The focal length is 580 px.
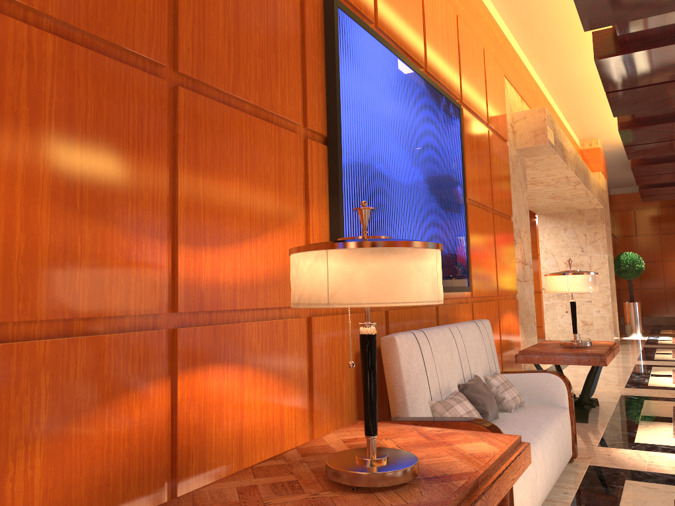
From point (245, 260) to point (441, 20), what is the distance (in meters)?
3.11

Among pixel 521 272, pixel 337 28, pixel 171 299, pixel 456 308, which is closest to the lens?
pixel 171 299

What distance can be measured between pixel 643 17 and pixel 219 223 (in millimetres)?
4234

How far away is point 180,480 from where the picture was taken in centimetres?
181

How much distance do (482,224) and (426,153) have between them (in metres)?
1.45

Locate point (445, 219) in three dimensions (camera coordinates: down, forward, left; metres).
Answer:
(-0.07, 4.05, -0.75)

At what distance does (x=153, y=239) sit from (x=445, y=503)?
43.9 inches

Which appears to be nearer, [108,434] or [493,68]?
[108,434]

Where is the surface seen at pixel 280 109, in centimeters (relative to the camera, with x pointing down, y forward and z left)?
(-51, 246, 24)

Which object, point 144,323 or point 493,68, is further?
point 493,68

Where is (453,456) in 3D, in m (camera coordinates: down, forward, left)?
(0.73, 1.88, -0.37)

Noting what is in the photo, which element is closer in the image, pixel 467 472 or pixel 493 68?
pixel 467 472

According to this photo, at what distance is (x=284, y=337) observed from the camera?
2357 millimetres

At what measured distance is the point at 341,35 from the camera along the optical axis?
2.89 m

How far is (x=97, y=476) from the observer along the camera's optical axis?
5.12 feet

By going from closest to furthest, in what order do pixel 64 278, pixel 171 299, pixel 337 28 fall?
pixel 64 278 → pixel 171 299 → pixel 337 28

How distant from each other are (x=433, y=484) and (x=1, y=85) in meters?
1.52

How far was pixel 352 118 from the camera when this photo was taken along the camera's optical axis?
2928 mm

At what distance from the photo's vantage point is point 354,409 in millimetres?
2810

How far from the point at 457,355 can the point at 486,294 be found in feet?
5.80

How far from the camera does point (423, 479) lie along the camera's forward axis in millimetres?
1653

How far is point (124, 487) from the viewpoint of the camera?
1.63 m

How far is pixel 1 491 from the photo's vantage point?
4.40ft
